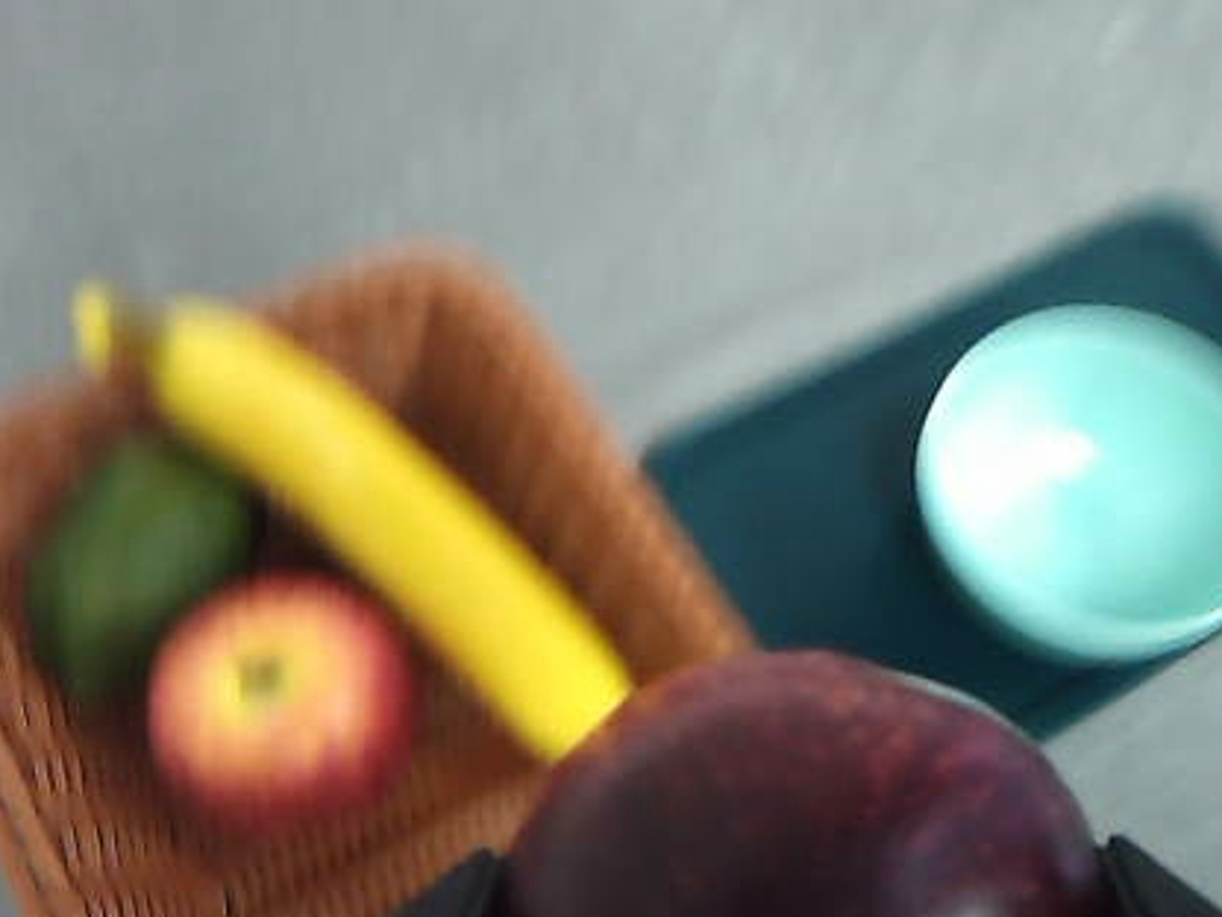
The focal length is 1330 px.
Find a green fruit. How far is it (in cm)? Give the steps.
Location: (157, 524)
Opposite edges: (39, 660), (214, 466)
Apparent size = √((214 − 39)² + (660 − 466)²) = 261 px
Physical size ≈ 7.4 cm
Distance = focal length × physical size ÷ apparent size = 1330 × 7.4 ÷ 261 = 37.7 cm
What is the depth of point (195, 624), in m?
0.365
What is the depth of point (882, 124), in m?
0.566
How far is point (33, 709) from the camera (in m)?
0.377
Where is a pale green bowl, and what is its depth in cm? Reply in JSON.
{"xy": [1111, 474], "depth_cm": 49.1}
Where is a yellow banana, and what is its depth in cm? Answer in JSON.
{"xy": [230, 377], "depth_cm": 38.5}
